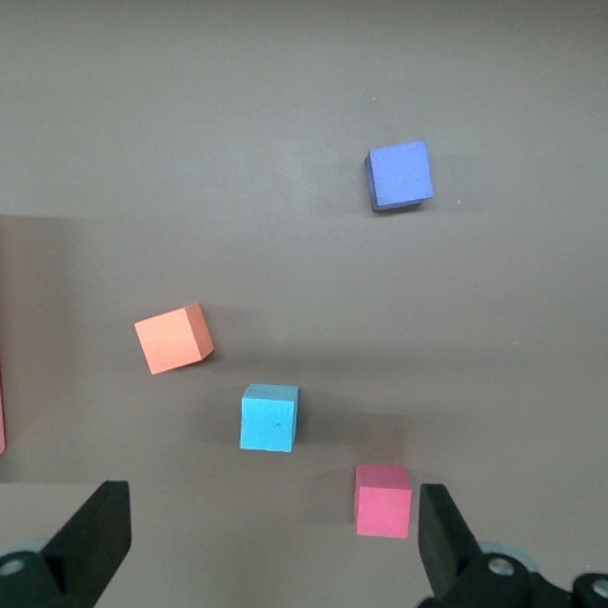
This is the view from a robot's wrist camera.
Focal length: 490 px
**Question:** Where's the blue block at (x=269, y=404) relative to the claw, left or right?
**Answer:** Left!

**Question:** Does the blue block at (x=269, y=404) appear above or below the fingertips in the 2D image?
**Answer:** In the 2D image, the blue block at (x=269, y=404) is above the fingertips.

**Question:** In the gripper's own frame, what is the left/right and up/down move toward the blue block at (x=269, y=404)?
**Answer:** Shift 33mm left and 74mm down.

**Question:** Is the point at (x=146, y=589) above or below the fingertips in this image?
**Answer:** In the image, the point at (x=146, y=589) is below the fingertips.

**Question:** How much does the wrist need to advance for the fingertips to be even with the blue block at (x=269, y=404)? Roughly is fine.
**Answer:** That'd be 368mm.

